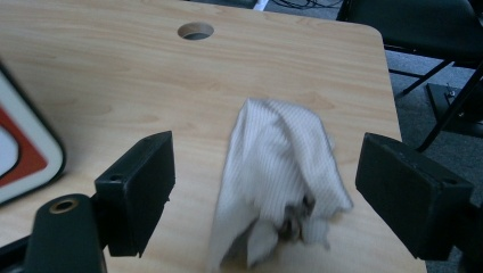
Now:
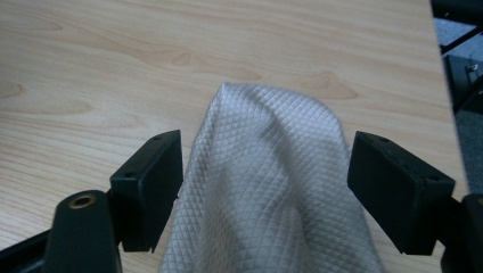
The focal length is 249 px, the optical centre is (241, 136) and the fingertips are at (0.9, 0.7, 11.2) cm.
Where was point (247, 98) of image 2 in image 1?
[263, 106]
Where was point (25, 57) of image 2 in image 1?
[109, 88]
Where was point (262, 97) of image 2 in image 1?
[272, 105]
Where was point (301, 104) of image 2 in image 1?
[296, 109]
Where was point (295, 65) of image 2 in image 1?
[291, 88]
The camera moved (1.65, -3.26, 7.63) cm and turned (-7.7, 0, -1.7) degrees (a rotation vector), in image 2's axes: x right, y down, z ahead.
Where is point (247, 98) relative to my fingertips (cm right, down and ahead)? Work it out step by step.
Same point in image 1: (263, 106)
Lens distortion: small
With the camera's turn undone = (263, 106) rotated by (7.7, 0, 1.7) degrees = (265, 72)
Parallax in y = 72 - 98 = -26 px
Pixels from centre = 72 - 136 = -64 px
Depth = (focal length × move down - pixels from centre × move ahead) / parallax = (249 × (-3.26) - (-64) × 7.63) / (-26) = (-811.74 - (-488.32)) / (-26) = -323.42 / (-26) = 12.4 cm
Right of the camera = (x - centre x) × depth / focal length = (247 - 241) × 12.4 / 249 = 0.3 cm
Down from the camera = (y - centre y) × depth / focal length = (98 - 136) × 12.4 / 249 = -1.9 cm
From the fingertips = (right, down, depth) - fingertips = (0.3, -1.9, 12.4) - (0.9, 0.7, 11.2) = (-0.6, -2.6, 1.2) cm
If I closed now, would that point be between the fingertips? no
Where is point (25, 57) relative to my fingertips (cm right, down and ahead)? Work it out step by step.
Same point in image 1: (109, 88)
Lens distortion: small
With the camera's turn undone = (109, 88) rotated by (7.7, 0, 1.7) degrees = (106, 48)
Parallax in x = 106 - 25 = 81 px
Pixels from centre = 106 - 241 = -135 px
Depth = (focal length × move right - pixels from centre × move ahead) / parallax = (249 × 1.65 - (-135) × 7.63) / 81 = (410.85 - (-1030.05)) / 81 = 1440.9 / 81 = 17.8 cm
Right of the camera ≈ -15.6 cm
Down from the camera ≈ -5.7 cm
From the fingertips = (right, down, depth) - fingertips = (-15.6, -5.7, 17.8) - (0.9, 0.7, 11.2) = (-16.5, -6.4, 6.6) cm
If I closed now, would that point be between the fingertips? no
